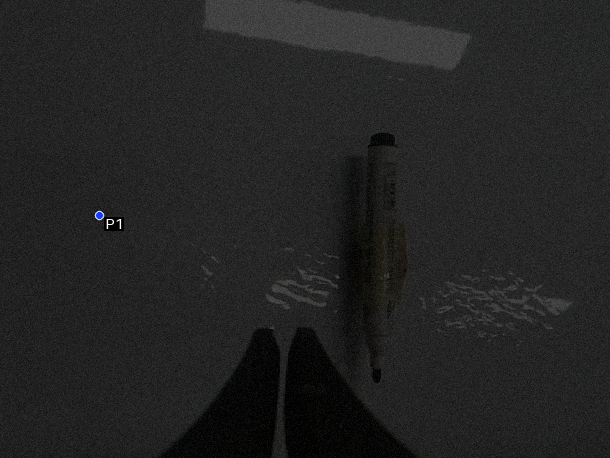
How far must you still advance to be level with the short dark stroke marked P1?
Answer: 13.9 centimeters
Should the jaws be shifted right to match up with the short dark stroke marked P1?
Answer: no
